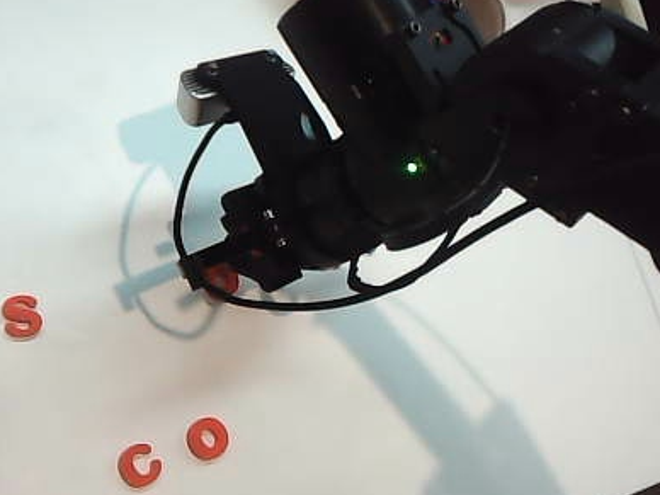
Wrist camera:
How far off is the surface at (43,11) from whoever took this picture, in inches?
Roughly 19.9 in.

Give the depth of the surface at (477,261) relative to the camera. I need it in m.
About 0.612 m.

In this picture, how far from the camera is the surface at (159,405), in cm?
The surface at (159,405) sits about 45.4 cm away.

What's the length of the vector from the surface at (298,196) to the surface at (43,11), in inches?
approx 9.6 in

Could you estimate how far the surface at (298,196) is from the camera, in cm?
The camera is 38.8 cm from the surface at (298,196).

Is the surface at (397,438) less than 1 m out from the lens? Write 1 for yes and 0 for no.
1

